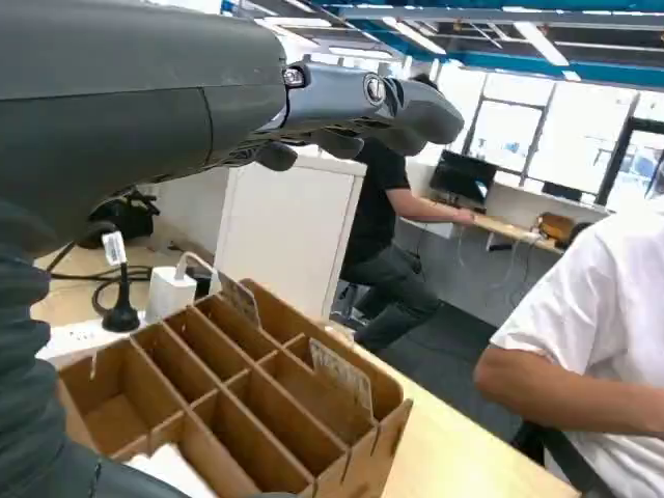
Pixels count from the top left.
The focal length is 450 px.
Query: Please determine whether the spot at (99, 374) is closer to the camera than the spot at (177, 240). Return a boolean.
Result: true
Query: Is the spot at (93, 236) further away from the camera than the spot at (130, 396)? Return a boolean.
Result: true
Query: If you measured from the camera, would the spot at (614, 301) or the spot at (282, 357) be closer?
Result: the spot at (282, 357)
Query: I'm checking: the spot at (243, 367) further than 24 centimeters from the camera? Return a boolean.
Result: true
